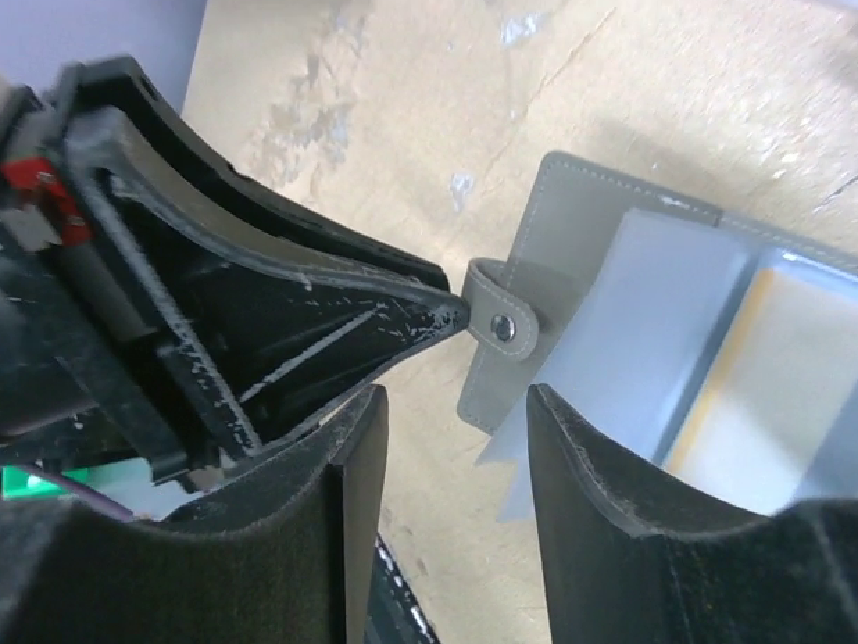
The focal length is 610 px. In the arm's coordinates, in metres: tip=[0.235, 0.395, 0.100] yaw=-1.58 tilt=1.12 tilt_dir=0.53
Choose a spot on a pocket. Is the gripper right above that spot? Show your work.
Pocket: at (821, 365)
Spot straight below the gripper: (641, 374)
Offset right in the image ≈ 0.059 m
Offset up in the image ≈ 0.007 m
Image right, in the arm's axes = (cos(yaw), sin(yaw)) = (cos(-1.58), sin(-1.58)) = (-0.009, -1.000)
Image up, in the arm's axes = (-sin(yaw), cos(yaw)) = (1.000, -0.009)
Move = offset right × image right + offset up × image up = 0.059 × (-0.009, -1.000) + 0.007 × (1.000, -0.009) = (0.006, -0.059) m
New position = tip + move = (0.235, 0.395) + (0.006, -0.059) = (0.241, 0.336) m
Distance to move = √(0.006² + (-0.059)²) = 0.059 m
Lined up (within 0.02 m)? 0.059 ≥ 0.02, so no
